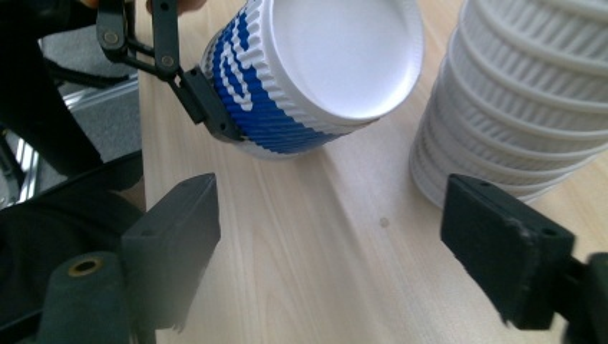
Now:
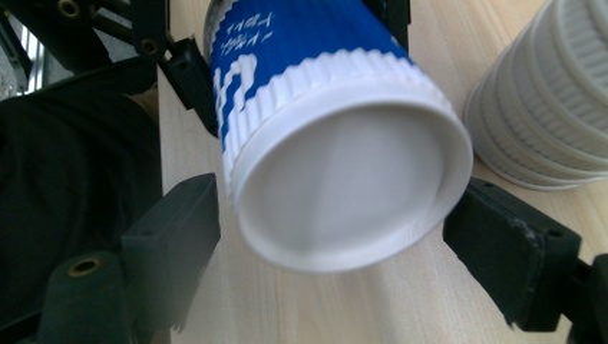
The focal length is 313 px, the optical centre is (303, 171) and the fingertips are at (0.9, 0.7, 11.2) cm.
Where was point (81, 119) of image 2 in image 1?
[73, 218]
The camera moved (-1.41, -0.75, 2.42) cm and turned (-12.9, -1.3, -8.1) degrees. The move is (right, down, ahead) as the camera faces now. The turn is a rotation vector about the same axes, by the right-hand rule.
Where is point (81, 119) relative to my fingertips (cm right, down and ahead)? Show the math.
In image 1: (73, 218)
Lens distortion: small
With the camera's turn undone = (73, 218) rotated by (12.9, 1.3, 8.1) degrees = (84, 115)
Disparity in y = 115 - 119 = -4 px, too small to triangulate
Depth by eye: about 26.6 cm
Right of the camera: about -19.1 cm
Down from the camera: about -4.5 cm
From the fingertips = (right, down, depth) - fingertips = (-19.1, -4.5, 26.6) - (0.9, 0.7, 11.2) = (-20.0, -5.2, 15.4) cm
Would closing now pinch that exact spot? no
